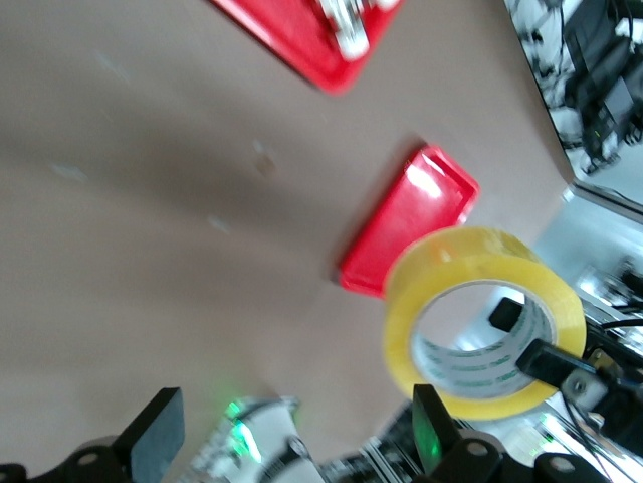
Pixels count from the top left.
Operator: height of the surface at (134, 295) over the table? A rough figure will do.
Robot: 0 centimetres
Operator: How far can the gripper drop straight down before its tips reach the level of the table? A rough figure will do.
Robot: 42 centimetres
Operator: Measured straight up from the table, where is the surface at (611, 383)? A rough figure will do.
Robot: 47 centimetres
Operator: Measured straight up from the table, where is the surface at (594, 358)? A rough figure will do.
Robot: 45 centimetres
